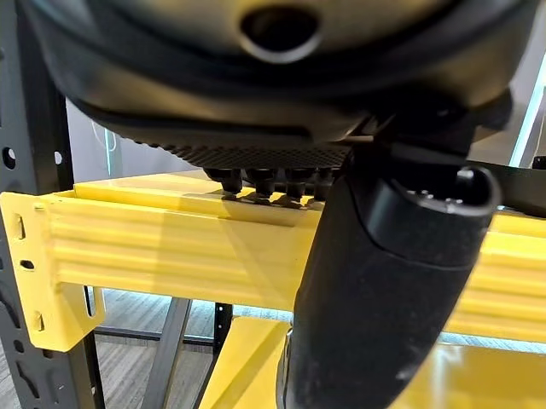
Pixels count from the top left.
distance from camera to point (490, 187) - 53 mm
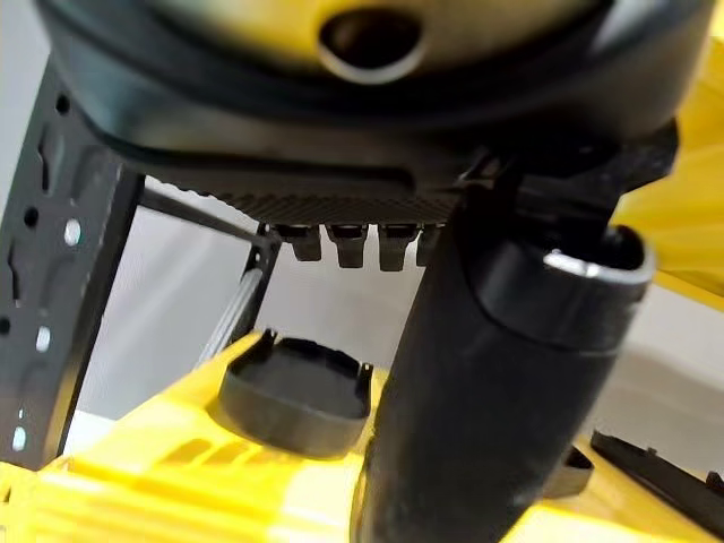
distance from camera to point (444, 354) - 71 mm
